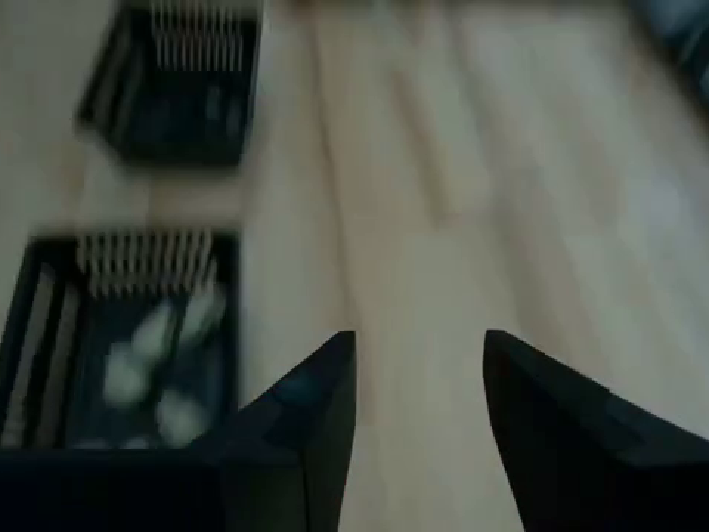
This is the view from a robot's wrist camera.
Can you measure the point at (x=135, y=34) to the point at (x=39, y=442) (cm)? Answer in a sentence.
The point at (x=135, y=34) and the point at (x=39, y=442) sit about 31.9 cm from each other.

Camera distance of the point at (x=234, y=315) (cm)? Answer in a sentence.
The distance between the lens and the point at (x=234, y=315) is 25.6 cm.

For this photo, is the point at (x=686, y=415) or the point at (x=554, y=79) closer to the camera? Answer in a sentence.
Of the point at (x=686, y=415) and the point at (x=554, y=79), nearest the camera position is the point at (x=686, y=415).

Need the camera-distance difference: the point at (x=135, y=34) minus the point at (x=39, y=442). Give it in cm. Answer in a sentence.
The depth gap between the point at (x=39, y=442) and the farther point at (x=135, y=34) is 16.1 cm.

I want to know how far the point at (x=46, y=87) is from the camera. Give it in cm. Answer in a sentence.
The z-distance from the camera to the point at (x=46, y=87) is 38.0 cm.

